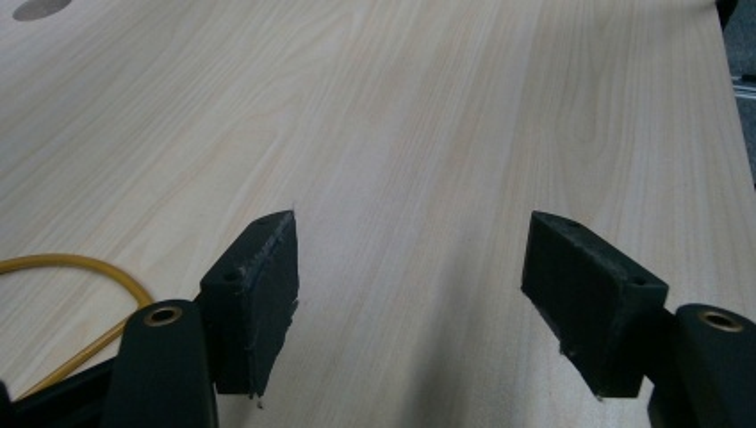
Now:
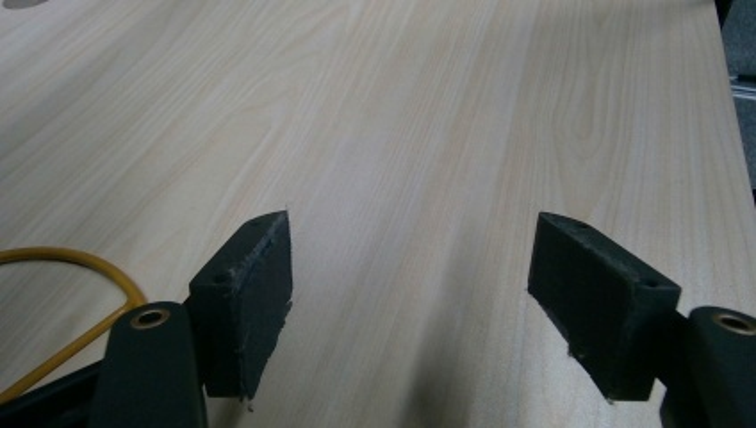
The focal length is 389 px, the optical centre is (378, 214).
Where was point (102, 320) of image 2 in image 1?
[114, 326]
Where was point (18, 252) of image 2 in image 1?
[32, 259]
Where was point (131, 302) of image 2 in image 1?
[141, 308]
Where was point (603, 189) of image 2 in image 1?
[607, 193]
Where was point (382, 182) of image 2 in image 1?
[387, 188]
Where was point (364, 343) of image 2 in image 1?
[371, 347]
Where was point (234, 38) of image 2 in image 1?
[240, 46]
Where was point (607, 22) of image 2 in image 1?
[608, 26]
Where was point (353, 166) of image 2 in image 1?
[359, 172]
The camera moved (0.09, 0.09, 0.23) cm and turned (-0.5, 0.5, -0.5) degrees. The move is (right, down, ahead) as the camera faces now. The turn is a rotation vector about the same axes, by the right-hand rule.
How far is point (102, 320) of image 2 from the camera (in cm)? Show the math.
Same point in image 1: (114, 326)
Lens distortion: small
Corrected for the turn = (114, 326) rotated by (0.5, -0.5, 0.5) degrees = (109, 321)
Shift in x = 109 - 102 = 7 px, too small to triangulate
Depth ≈ 15.7 cm
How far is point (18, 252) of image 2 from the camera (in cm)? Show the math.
Same point in image 1: (32, 259)
Lens distortion: small
Corrected for the turn = (32, 259) rotated by (0.5, -0.5, 0.5) degrees = (26, 253)
Shift in x = 26 - 18 = 8 px, too small to triangulate
Depth ≈ 17.6 cm
